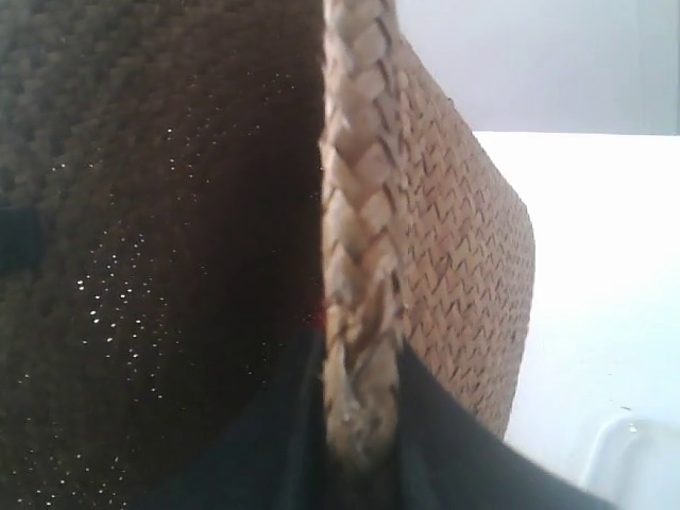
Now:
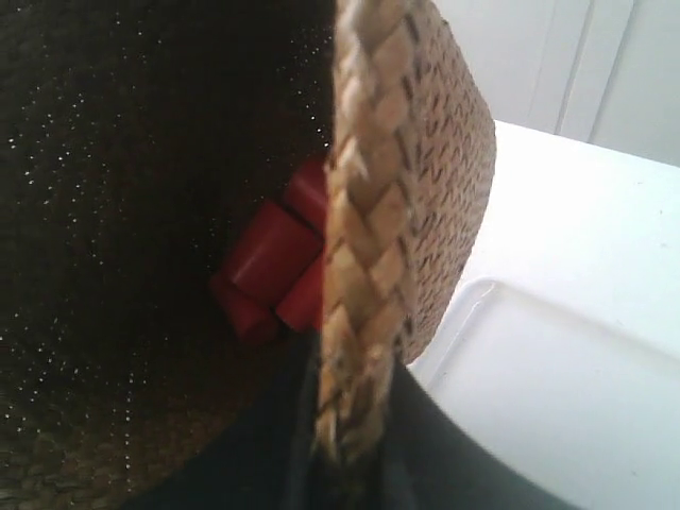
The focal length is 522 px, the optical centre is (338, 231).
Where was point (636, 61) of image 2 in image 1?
out of view
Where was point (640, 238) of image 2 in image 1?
out of view
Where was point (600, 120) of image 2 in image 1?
out of view
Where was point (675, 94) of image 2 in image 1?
out of view
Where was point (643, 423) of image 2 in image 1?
out of view
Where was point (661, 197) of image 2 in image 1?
out of view
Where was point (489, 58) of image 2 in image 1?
[548, 59]
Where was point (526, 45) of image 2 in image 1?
[592, 34]
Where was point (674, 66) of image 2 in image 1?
out of view
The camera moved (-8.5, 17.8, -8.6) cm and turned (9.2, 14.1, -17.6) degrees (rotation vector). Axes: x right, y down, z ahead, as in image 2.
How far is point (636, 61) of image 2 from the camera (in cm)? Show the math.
Match in image 1: out of view, so can't triangulate
Estimated depth ≈ 55.1 cm
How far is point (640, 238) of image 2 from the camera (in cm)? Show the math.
Match in image 1: out of view, so can't triangulate
Estimated depth ≈ 49.3 cm
